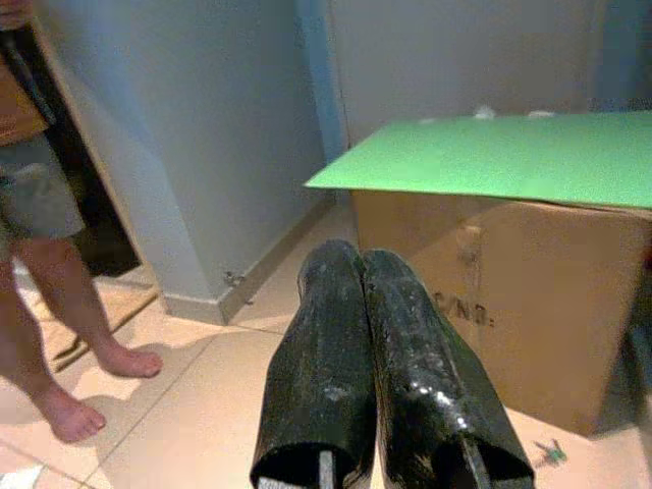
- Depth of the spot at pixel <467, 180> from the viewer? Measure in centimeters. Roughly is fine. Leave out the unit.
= 72
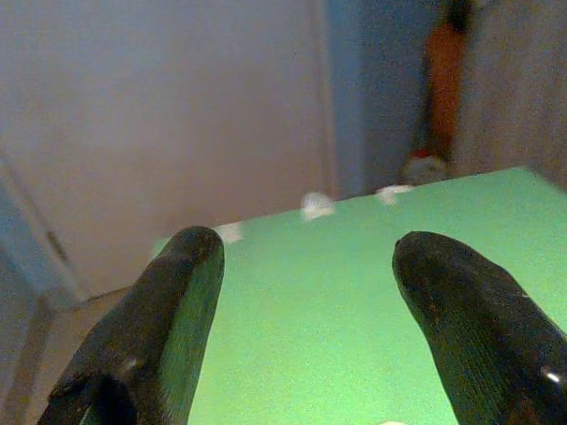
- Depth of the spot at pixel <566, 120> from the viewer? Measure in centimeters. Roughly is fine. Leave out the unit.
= 69
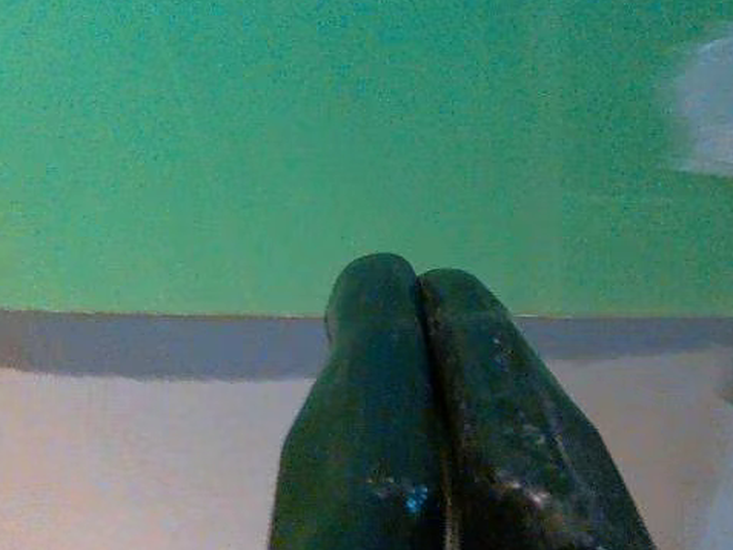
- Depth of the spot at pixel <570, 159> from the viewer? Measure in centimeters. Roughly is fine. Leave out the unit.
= 20
